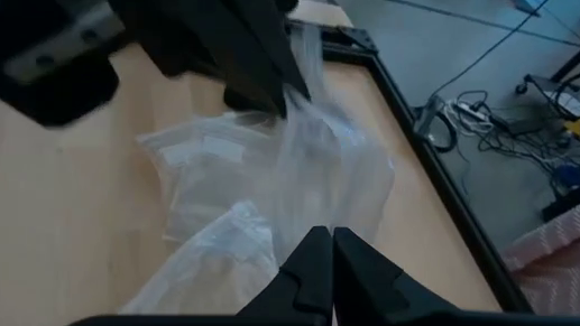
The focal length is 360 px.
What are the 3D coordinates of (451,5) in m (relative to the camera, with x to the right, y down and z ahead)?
(1.416, -1.385, 3.241)

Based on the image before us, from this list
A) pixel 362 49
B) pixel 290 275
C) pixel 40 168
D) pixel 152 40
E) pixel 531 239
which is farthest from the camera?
pixel 531 239

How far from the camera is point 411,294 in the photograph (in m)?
0.063

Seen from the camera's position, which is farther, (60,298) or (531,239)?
(531,239)

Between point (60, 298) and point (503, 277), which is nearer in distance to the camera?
point (60, 298)

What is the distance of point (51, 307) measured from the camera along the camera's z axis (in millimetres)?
251

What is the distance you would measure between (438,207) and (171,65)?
39.7 cm

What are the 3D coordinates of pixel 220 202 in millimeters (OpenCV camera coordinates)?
(-67, 38, 354)

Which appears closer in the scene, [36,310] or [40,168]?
[36,310]

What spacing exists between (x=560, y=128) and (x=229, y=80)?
8.587ft

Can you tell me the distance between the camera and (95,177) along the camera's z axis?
325 millimetres

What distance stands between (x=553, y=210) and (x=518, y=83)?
1.294 m

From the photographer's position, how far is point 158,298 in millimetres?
280

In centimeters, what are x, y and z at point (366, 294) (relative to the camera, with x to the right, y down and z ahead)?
(1.4, 2.4, 6.5)

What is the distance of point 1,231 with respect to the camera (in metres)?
0.271

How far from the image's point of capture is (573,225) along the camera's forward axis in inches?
32.92

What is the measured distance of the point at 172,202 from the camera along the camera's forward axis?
0.336 meters

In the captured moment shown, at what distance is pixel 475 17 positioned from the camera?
3267 millimetres

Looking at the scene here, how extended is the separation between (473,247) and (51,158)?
1.494 feet

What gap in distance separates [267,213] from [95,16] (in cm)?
24.8

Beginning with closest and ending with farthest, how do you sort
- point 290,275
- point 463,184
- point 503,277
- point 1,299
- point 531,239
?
point 290,275 → point 1,299 → point 503,277 → point 531,239 → point 463,184

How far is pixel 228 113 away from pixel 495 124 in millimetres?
2118

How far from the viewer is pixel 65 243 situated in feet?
0.924
